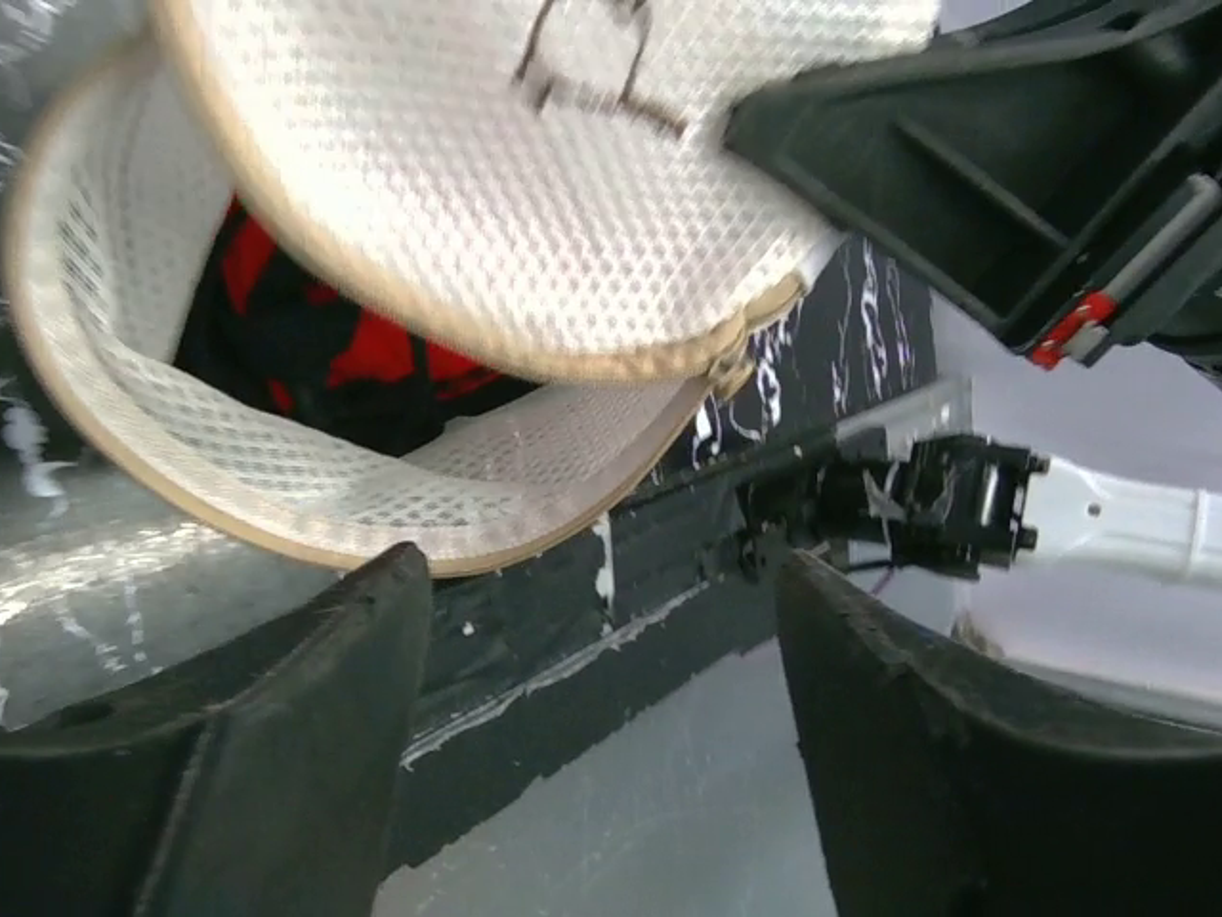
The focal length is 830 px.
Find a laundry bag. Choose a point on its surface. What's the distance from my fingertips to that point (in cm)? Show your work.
Where the fingertips would meet: at (600, 564), depth: about 14.9 cm
Laundry bag: at (524, 205), depth: about 17.3 cm
Ahead = object depth - fingertip depth = 17.3 - 14.9 = 2.4 cm
Right of the fingertips: about -1.6 cm
Down from the fingertips: about -7.2 cm
Distance = sqrt(ahead^2 + right^2 + down^2) = sqrt(2.4^2 + (-1.6)^2 + (-7.2)^2) = 7.8 cm
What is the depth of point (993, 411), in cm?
78.9
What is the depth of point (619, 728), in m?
0.463
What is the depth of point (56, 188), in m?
0.176
